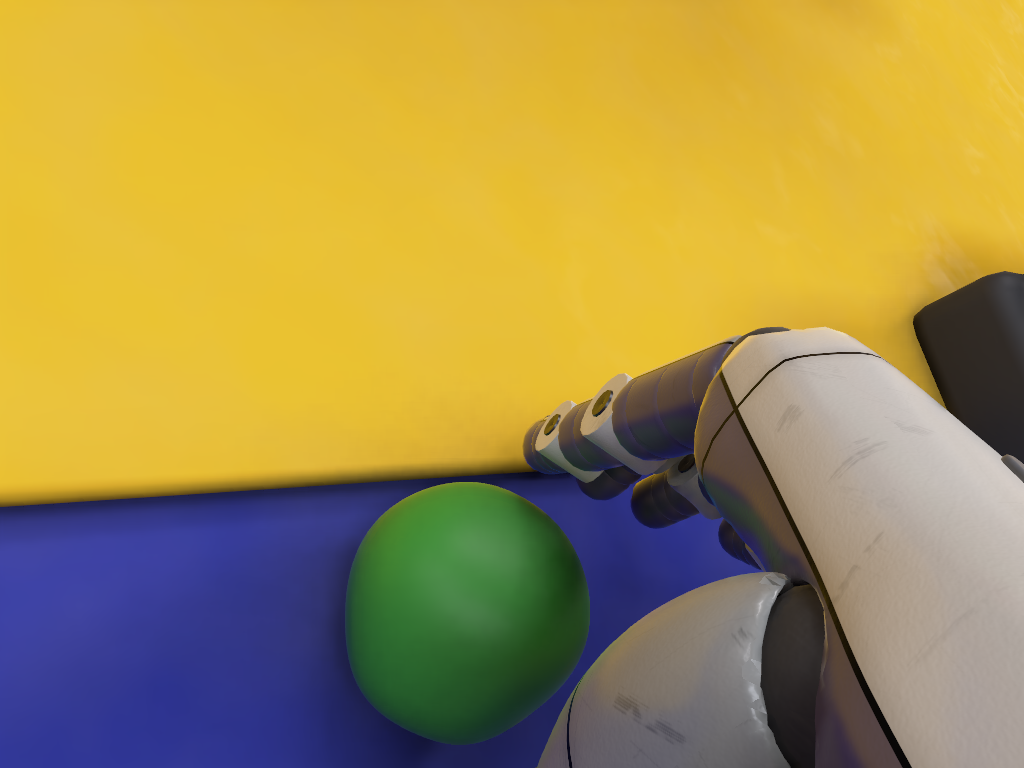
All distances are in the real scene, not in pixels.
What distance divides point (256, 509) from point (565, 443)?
0.079 m

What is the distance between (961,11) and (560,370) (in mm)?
615

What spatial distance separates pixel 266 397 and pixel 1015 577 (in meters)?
0.178

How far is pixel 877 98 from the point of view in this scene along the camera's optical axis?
52.8 centimetres

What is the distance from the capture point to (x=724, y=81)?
0.426m

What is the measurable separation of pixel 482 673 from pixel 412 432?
0.078 m

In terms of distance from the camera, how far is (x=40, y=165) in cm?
21.1

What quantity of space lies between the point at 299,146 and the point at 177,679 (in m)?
0.151

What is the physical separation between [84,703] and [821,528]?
0.154 m

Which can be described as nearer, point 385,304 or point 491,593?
point 491,593

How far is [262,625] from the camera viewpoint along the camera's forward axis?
205 millimetres

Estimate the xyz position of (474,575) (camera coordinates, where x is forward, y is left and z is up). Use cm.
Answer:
(18.5, 0.8, -4.0)

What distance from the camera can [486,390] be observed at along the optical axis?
0.262m

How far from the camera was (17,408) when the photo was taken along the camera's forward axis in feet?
0.611

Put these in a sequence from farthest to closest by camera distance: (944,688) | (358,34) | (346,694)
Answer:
(358,34), (346,694), (944,688)

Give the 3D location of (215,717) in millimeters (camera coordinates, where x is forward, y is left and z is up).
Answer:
(192, 65, -73)

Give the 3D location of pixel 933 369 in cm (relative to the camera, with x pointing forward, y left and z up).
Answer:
(42.5, -20.4, 0.7)

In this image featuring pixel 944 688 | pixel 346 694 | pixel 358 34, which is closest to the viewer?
pixel 944 688

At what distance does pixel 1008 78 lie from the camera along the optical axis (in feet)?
2.298

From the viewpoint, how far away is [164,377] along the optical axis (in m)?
0.207

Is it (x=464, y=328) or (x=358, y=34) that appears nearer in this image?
(x=464, y=328)

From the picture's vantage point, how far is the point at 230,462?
0.208 metres

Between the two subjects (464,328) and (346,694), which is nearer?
(346,694)
